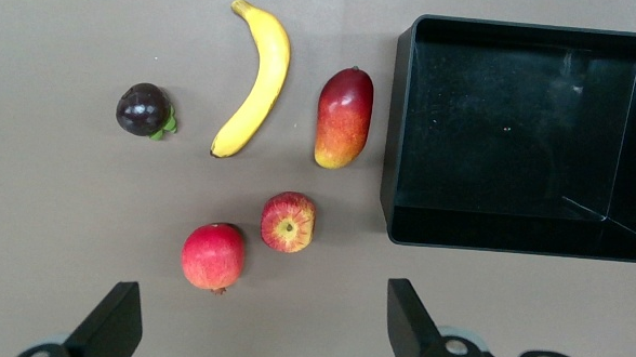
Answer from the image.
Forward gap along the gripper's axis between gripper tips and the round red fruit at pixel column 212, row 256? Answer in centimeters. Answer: 31.6
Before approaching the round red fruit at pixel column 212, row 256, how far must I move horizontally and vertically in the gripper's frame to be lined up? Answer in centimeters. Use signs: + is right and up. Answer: [-8.4, -11.3]
